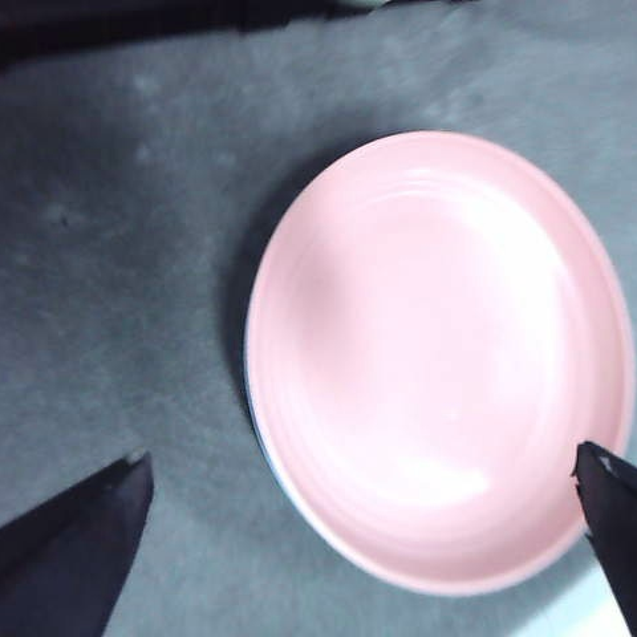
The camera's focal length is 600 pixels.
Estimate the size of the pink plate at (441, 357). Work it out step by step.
True span ≈ 19.7 cm
Opposite edges: (439, 132), (439, 593)
Span in pixels = 593 - 132 = 461 px
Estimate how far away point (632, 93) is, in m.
0.38
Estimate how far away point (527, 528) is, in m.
0.28
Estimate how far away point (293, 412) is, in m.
0.25
